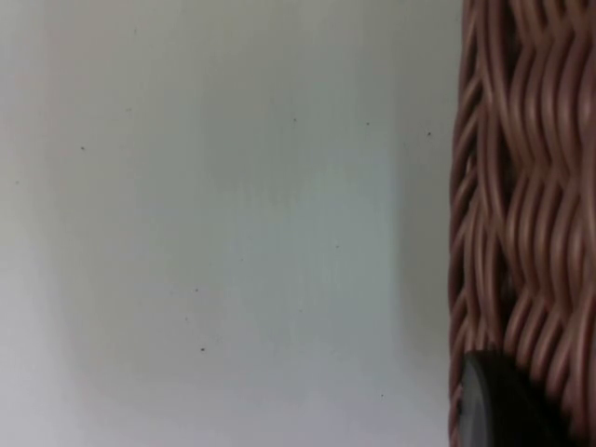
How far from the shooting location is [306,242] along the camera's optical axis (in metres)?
0.248

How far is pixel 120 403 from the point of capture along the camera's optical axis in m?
0.229

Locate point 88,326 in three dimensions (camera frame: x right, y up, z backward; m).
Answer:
(-0.081, -0.035, -0.218)

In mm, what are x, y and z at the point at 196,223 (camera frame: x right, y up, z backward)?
(-42, 4, -226)

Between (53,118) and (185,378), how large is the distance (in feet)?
0.373

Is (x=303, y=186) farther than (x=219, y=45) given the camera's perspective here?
Yes

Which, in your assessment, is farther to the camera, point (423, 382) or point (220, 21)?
point (423, 382)

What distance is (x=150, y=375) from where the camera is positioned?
0.232 metres

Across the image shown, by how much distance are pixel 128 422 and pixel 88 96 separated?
128 millimetres

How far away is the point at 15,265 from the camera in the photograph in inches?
8.02

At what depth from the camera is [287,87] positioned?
0.230 meters

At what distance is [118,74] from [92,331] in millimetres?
97

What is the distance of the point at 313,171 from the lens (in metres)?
0.242

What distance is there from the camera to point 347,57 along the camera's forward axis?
0.238 m

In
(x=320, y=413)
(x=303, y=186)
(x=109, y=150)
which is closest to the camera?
(x=109, y=150)

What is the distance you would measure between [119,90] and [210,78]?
34mm

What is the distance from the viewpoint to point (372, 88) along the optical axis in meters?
0.245

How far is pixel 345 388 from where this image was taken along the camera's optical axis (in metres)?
0.272

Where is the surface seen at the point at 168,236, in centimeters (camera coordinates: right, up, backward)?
(-5.2, -0.1, -22.3)

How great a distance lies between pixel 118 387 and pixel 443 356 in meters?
0.158

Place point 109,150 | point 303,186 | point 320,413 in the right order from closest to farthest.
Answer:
point 109,150 < point 303,186 < point 320,413

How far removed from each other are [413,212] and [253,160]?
0.082 meters

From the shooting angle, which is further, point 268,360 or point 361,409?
point 361,409
